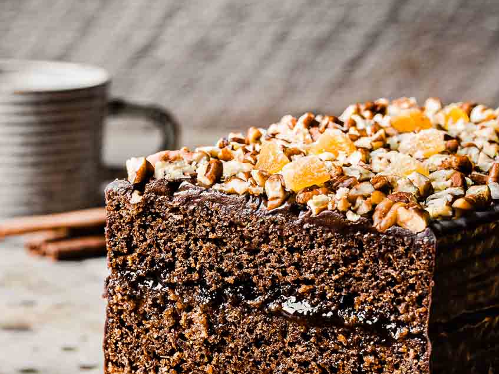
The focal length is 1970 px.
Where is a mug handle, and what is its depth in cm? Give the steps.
Pixel: (143, 115)
Endpoints: (103, 166), (167, 110)
Size in pixels = sqrt((167 - 103)^2 + (166 - 110)^2) = 85 px
Real size ≈ 3.8 cm
Distance = focal length * real size / size in pixels = 1970 * 3.8 / 85 = 88.1 cm
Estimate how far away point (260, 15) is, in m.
1.004
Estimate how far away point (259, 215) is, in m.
0.589
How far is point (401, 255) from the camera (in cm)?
56.8
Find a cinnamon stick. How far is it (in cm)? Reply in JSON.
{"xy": [40, 224], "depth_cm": 82.2}
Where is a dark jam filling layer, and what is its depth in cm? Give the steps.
Pixel: (274, 304)
Endpoints: (111, 277), (415, 331)
Size in pixels = sqrt((415 - 111)^2 + (331 - 277)^2) = 309 px
Real size ≈ 9.3 cm
Distance = focal length * real size / size in pixels = 1970 * 9.3 / 309 = 59.3 cm
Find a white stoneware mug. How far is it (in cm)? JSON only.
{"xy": [16, 132], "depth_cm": 82.4}
